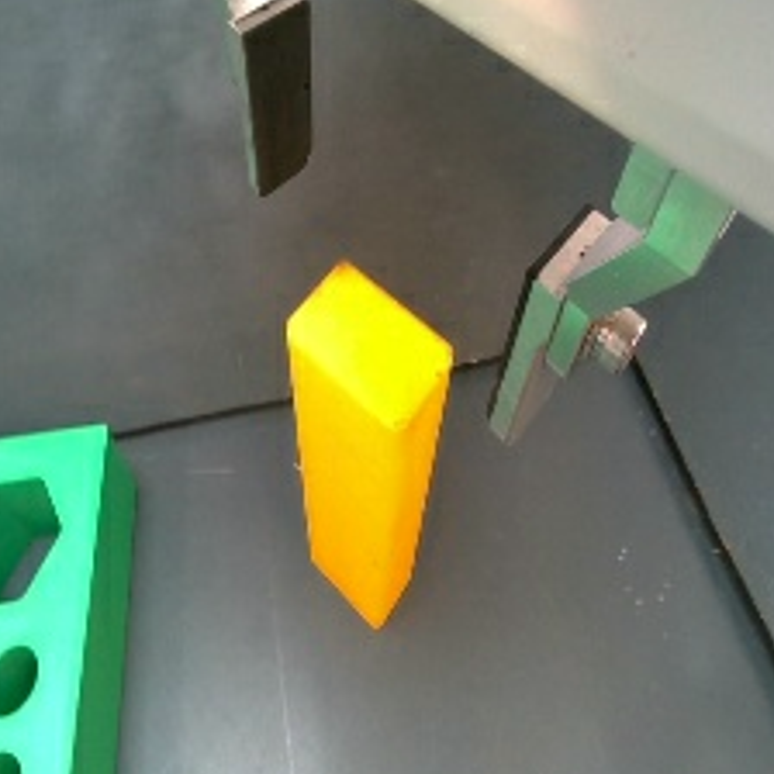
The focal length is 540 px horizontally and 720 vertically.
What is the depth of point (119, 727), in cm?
26.5
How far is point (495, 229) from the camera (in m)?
0.343
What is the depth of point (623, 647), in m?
0.283
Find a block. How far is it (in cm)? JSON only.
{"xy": [371, 381], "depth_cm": 17.2}
